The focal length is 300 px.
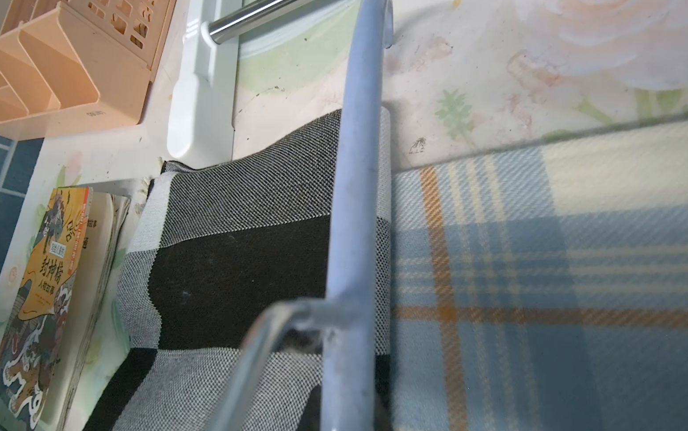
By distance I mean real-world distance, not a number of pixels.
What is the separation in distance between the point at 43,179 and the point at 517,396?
0.59m

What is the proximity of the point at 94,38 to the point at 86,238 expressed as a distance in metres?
0.19

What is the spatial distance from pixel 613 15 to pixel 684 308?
0.16 meters

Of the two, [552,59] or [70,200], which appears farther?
[70,200]

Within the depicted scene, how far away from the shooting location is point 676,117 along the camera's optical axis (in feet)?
0.53

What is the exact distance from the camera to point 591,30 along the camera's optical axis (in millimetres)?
189

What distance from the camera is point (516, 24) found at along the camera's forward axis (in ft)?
0.68

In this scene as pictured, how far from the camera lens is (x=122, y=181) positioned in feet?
1.10

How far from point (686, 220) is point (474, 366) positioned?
0.11 m

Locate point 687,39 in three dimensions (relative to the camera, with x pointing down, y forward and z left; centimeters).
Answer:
(-8.9, 17.0, -18.5)

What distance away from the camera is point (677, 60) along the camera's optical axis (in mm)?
168

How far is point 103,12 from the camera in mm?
308

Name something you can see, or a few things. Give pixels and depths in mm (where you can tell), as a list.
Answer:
- light-blue hanger (355, 208)
- plaid scarf (573, 273): 143 mm

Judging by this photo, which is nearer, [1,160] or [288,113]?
[288,113]

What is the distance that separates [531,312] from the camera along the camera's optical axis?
0.14 meters

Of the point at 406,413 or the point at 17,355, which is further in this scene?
the point at 17,355

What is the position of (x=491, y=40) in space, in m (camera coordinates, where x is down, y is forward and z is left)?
(-0.111, 0.212, -0.101)

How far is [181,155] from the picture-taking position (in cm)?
24.7
